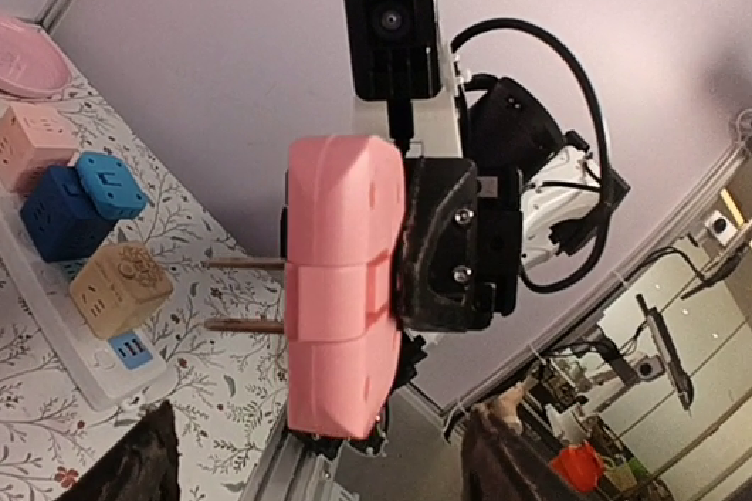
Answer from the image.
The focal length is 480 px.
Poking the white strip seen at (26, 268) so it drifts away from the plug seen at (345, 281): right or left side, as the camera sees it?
right
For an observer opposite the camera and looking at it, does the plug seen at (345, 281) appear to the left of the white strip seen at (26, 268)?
yes
